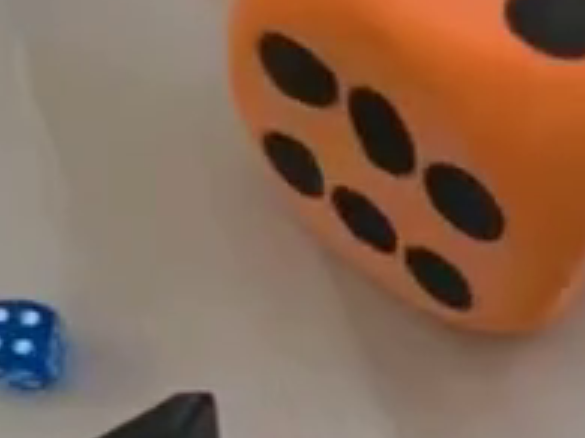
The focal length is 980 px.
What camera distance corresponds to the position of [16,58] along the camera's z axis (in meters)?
0.241

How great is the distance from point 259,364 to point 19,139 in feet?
0.250

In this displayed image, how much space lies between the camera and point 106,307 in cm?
20.9

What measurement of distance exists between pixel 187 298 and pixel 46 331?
3.0 centimetres

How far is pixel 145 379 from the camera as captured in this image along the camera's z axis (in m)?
0.200

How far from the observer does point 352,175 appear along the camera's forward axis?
180 mm

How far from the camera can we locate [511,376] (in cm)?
20.0

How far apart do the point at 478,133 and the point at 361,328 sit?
2.76 inches

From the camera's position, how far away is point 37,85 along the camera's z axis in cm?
23.7

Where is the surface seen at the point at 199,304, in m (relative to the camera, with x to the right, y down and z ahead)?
(-0.019, 0.018, 0.209)

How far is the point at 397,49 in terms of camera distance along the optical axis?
0.149 m

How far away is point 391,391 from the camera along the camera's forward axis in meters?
0.199

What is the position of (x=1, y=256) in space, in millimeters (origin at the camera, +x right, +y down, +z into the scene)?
(-59, 8, 215)

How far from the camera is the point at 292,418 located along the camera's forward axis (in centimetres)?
19.6

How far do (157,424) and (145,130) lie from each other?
0.143 m

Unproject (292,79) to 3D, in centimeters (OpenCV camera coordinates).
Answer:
(0.1, -2.4, 17.3)

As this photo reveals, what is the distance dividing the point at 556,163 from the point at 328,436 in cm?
7.8
